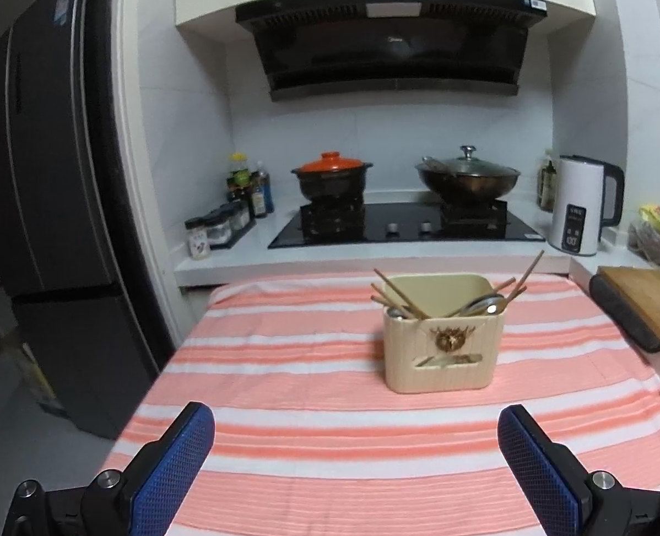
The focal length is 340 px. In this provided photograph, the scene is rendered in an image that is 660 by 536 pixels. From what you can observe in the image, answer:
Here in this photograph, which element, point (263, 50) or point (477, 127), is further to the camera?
point (477, 127)

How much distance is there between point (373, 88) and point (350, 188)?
16.78 inches

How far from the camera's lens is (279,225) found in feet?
3.672

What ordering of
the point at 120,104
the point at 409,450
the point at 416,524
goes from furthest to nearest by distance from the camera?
the point at 120,104
the point at 409,450
the point at 416,524

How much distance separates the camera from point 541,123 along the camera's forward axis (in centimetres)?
106.7

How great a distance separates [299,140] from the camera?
124.9cm

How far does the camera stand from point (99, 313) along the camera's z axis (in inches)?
34.51

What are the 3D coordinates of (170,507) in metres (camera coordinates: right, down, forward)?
(-0.046, 0.064, 0.069)

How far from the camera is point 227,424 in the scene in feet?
1.376

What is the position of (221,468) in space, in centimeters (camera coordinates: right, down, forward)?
(-13.9, 24.0, 35.0)

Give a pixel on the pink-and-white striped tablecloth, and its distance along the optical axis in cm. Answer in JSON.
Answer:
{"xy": [335, 485], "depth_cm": 32.1}

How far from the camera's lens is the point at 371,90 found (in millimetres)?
1100

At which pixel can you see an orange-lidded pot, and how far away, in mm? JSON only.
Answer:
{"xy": [333, 174], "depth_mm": 946}

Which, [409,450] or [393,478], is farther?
[409,450]

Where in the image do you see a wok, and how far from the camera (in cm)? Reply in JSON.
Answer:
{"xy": [468, 177], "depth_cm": 83.1}

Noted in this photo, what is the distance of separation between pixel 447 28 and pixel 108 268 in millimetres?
1235

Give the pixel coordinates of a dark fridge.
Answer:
[43,193]

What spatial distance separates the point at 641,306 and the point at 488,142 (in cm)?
91.1

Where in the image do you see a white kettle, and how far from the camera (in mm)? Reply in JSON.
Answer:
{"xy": [580, 204], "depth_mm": 643}

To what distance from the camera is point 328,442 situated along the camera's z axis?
1.247 feet

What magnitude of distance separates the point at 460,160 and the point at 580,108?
0.514 metres

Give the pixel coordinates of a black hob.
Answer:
[401,223]

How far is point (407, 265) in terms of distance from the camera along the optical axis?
75.9cm
